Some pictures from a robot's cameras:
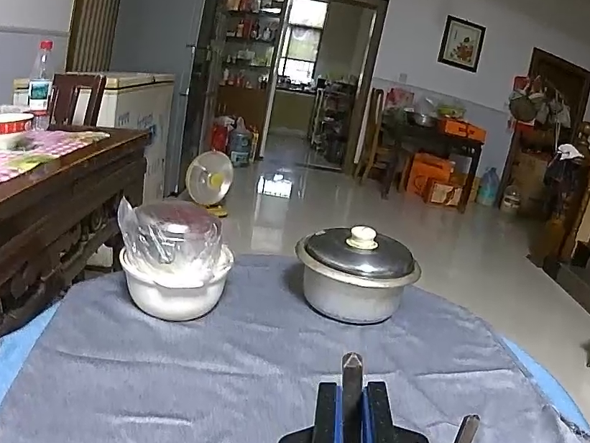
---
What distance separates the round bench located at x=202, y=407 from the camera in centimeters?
50.1 centimeters
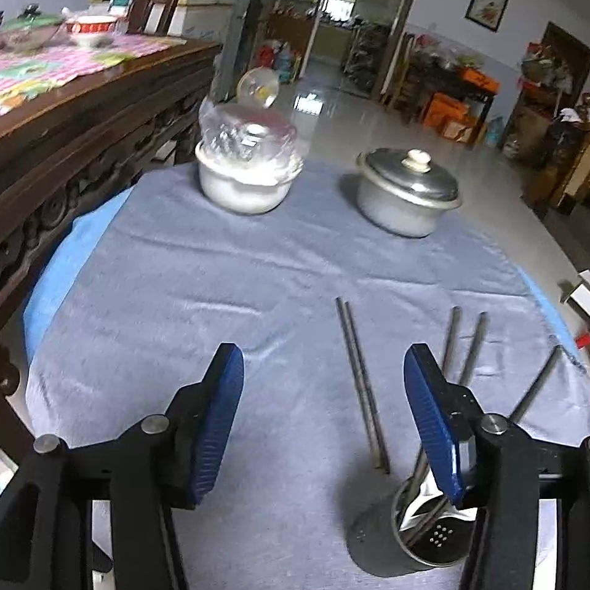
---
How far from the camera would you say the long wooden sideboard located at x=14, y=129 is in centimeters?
27.4 centimeters
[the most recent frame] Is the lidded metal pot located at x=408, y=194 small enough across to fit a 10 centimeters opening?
No
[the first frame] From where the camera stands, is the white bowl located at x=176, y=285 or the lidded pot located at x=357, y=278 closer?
The white bowl
